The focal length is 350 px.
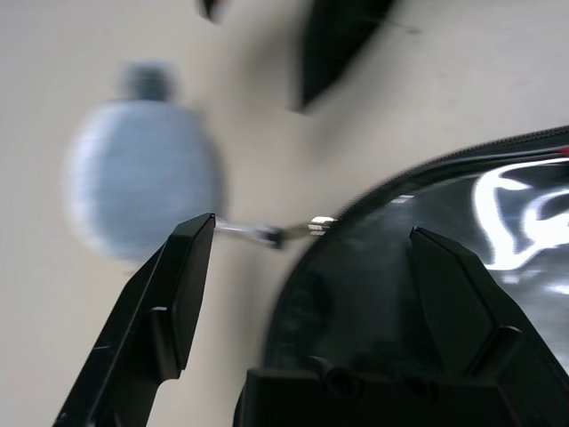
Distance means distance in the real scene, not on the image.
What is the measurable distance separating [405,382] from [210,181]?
0.204 meters

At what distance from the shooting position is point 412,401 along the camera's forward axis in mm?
57

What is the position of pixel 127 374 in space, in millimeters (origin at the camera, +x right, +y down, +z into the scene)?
(-31, 31, 69)

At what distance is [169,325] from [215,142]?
193mm

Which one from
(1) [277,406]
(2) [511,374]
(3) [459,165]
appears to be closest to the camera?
(1) [277,406]

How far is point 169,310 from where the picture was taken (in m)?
0.080

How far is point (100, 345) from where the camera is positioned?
69 mm

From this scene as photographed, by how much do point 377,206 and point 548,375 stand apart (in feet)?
0.287

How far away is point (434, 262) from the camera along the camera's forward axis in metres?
0.112

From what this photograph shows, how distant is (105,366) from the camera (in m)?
0.065

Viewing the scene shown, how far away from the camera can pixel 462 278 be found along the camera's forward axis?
0.095 meters

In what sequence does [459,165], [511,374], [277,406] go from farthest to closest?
[459,165]
[511,374]
[277,406]

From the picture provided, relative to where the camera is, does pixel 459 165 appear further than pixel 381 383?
Yes

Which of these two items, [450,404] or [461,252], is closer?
[450,404]

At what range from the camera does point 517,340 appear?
77 mm

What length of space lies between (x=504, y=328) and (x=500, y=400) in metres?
0.025

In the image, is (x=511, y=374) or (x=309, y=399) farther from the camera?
(x=511, y=374)

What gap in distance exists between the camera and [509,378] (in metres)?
0.079

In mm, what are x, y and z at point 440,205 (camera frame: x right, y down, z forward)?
(66, -4, 147)

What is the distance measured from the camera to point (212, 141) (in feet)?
0.845

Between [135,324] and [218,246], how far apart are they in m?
0.149

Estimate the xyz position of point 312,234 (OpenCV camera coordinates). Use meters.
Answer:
(0.016, 0.011, 0.202)

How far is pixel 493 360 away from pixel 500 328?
0.010m
